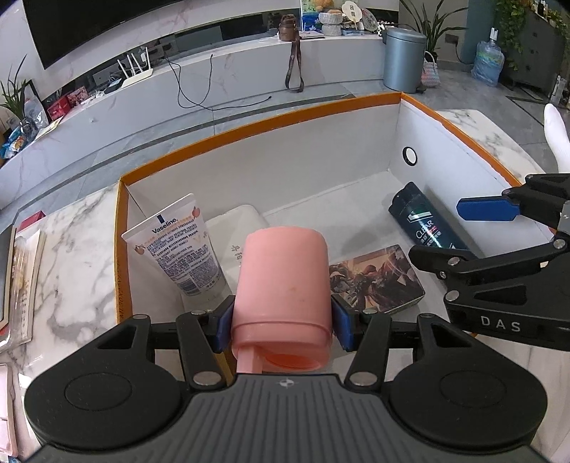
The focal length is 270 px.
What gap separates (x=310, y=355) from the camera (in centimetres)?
11.3

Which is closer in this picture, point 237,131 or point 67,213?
point 237,131

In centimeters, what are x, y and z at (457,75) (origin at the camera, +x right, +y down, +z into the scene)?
(147.1, -139.8, 161.2)

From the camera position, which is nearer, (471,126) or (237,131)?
(237,131)

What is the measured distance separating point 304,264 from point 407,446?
99 millimetres

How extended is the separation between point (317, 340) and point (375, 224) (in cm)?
19.5

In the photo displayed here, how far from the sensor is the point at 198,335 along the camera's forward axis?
0.274 feet

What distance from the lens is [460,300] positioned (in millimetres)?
101

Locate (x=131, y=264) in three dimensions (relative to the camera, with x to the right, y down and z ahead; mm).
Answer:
(-103, 17, 157)

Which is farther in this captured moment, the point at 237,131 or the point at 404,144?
the point at 404,144

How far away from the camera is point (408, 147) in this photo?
26.7 cm

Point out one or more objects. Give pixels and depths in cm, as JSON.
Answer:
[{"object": "white pack", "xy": [239, 228], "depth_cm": 25.2}, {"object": "Vaseline tube", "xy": [178, 246], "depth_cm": 18.5}, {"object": "pink cup", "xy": [283, 281], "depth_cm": 12.3}, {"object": "flat picture tin", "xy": [378, 281], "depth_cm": 21.3}]

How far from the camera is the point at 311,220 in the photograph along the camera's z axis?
285 millimetres

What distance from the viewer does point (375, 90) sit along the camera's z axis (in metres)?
1.350

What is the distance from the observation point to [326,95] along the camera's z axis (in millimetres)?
1321

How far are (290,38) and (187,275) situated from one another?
4.923ft

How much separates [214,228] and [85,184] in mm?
1340

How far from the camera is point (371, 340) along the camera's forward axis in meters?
0.080
